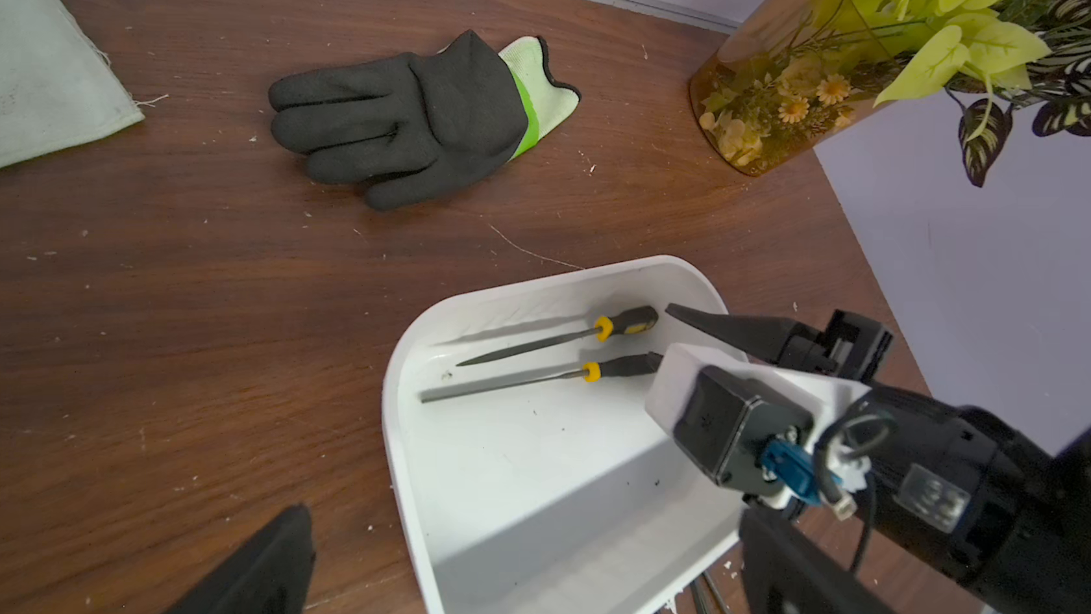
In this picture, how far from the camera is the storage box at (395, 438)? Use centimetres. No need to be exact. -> The storage box at (395, 438) sits about 18 centimetres away.
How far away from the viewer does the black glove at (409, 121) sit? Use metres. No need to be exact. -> The camera is 0.29 metres from the black glove at (409, 121).
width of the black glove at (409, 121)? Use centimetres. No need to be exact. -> Approximately 10 centimetres.
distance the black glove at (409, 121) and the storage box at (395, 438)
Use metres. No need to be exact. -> Somewhere around 0.20 metres.
